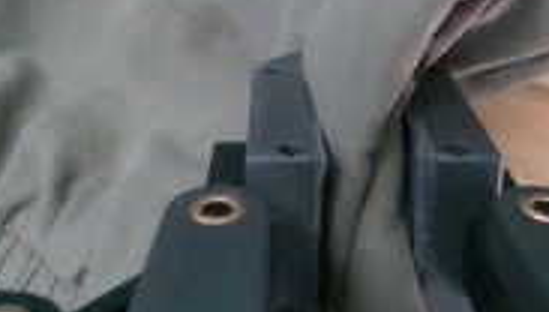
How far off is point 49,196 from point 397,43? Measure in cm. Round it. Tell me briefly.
Roughly 12 centimetres.
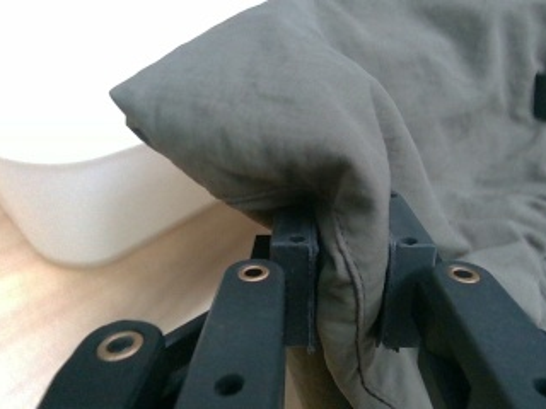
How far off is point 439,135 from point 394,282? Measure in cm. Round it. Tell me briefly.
Roughly 11 centimetres.
